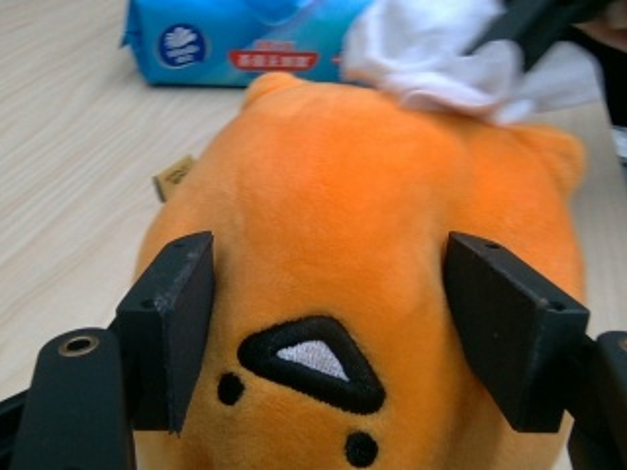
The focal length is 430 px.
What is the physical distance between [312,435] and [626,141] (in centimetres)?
173.3

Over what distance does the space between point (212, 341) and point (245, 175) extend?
37 millimetres

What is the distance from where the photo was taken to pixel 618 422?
5.7 cm

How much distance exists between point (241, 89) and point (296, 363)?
0.881 ft

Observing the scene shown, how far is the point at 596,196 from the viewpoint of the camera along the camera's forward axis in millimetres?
258

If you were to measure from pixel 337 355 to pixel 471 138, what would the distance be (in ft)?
0.251

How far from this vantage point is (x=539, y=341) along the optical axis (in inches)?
2.74

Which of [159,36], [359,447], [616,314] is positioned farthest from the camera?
[159,36]

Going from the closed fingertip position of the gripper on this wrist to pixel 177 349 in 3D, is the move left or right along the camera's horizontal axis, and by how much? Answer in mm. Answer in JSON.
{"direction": "left", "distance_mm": 26}

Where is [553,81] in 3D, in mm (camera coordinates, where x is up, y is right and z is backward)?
(49, 76, -138)

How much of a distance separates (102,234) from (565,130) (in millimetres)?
307

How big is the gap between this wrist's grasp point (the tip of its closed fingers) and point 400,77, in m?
0.056

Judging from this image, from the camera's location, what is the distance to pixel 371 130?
0.101 metres

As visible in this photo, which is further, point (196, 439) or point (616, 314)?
point (616, 314)

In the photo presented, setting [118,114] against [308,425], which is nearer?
[308,425]

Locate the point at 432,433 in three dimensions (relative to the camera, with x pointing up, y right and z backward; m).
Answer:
(-0.038, 0.022, -0.081)

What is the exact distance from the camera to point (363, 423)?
0.261 ft

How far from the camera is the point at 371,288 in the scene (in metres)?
0.085

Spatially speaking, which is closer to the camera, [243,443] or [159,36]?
[243,443]

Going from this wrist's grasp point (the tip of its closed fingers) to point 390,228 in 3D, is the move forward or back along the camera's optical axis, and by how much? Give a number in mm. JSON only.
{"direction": "back", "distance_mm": 25}

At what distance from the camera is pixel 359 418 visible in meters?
0.080

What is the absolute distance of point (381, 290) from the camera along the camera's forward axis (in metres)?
0.084

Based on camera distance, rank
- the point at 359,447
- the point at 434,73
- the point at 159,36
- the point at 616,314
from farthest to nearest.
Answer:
the point at 159,36, the point at 616,314, the point at 434,73, the point at 359,447

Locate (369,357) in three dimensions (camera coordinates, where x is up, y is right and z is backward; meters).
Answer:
(-0.024, 0.011, -0.082)

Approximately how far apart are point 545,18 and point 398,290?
9.5cm

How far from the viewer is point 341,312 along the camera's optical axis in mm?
84

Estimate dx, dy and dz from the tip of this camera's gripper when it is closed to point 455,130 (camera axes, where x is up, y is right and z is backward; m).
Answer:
(0.037, 0.036, -0.007)
